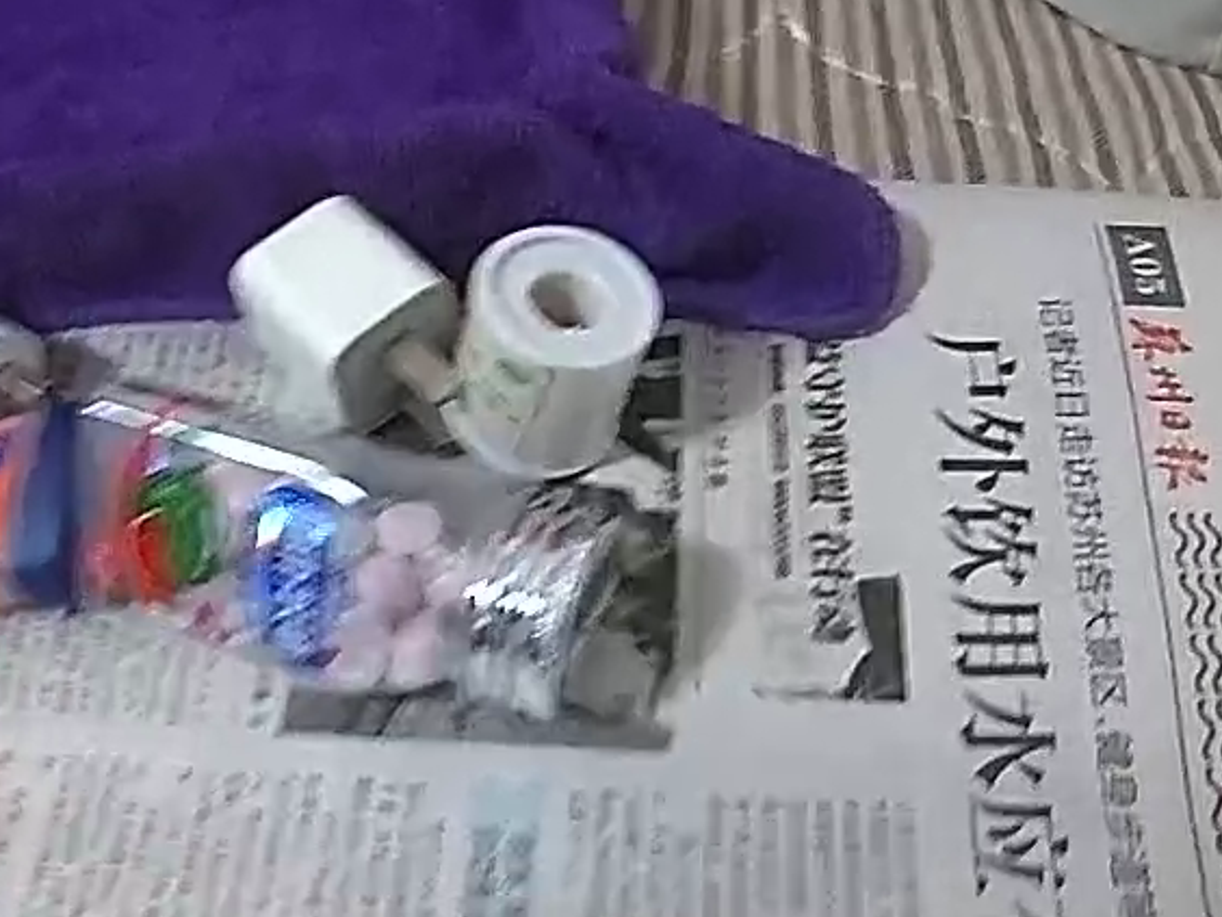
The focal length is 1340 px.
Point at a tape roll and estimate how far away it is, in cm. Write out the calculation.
Pixel: (557, 306)
Edges: (466, 321), (632, 384)
Size in the image = √((632 - 466)² + (384 - 321)²) = 178 px
Physical size ≈ 2.7 cm
Depth = focal length · physical size / size in the image = 1340 · 2.7 / 178 = 20.3 cm
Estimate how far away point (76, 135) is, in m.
0.278
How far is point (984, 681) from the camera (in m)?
0.196
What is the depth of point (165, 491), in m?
0.189
